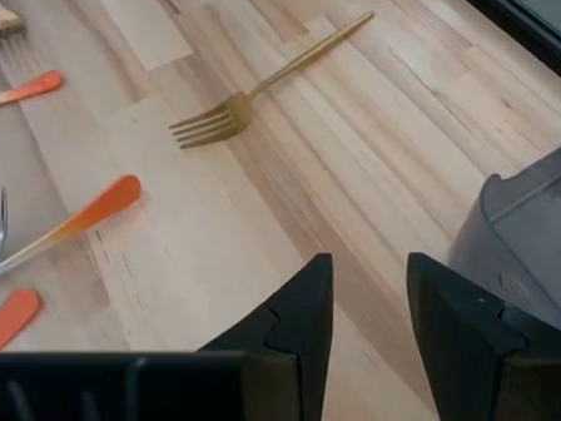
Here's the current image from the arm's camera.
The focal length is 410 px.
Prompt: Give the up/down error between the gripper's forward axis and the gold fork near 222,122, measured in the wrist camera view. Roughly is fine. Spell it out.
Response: up: three millimetres

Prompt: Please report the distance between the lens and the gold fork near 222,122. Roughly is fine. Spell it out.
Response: two hundred ninety-six millimetres

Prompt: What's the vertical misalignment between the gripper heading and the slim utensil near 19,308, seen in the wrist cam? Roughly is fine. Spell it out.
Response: down: eighty-seven millimetres

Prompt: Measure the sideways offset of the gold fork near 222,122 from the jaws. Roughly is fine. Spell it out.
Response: left: ninety-five millimetres

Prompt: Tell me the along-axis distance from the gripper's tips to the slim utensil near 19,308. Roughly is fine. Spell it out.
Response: one hundred millimetres

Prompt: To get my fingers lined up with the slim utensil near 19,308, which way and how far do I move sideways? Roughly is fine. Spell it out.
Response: left: one hundred ninety-six millimetres

